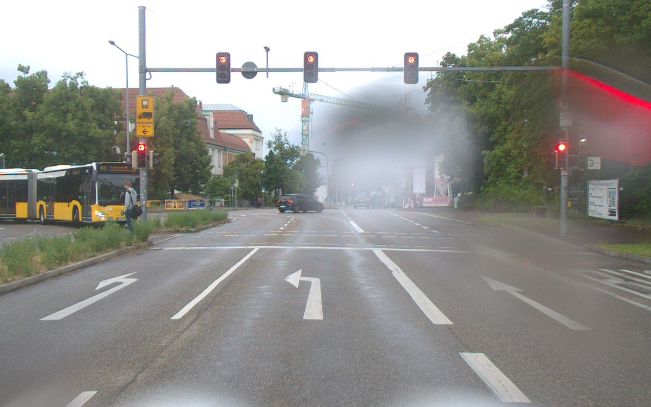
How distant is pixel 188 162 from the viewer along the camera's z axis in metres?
74.3

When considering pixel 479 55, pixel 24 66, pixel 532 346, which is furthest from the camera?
pixel 24 66

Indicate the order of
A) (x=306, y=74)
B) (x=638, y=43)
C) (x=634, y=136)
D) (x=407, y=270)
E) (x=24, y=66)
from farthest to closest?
(x=24, y=66) > (x=638, y=43) > (x=306, y=74) > (x=634, y=136) > (x=407, y=270)

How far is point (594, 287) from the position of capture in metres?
11.3

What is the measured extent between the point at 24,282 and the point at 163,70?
1350cm

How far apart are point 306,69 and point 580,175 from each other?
60.9ft

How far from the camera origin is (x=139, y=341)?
6.67 meters

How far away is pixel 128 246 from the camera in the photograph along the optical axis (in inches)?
680

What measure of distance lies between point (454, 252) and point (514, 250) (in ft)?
6.87

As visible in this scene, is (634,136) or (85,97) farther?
(85,97)

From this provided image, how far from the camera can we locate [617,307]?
9355 millimetres

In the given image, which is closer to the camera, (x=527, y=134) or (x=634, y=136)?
(x=634, y=136)

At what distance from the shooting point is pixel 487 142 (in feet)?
179

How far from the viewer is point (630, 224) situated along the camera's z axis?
1081 inches

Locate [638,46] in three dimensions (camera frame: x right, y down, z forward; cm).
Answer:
(1201, -573, 2508)

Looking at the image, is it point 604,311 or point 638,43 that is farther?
point 638,43

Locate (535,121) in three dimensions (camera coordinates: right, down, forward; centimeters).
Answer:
(1045, -390, 3248)

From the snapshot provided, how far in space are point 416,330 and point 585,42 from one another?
20.3m

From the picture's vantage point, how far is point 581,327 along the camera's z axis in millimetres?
7821

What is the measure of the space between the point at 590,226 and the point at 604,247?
1072 centimetres

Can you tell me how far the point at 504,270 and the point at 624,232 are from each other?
502 inches

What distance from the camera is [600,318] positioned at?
27.5 ft

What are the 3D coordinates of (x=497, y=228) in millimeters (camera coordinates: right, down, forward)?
(7693, 1071, 29255)
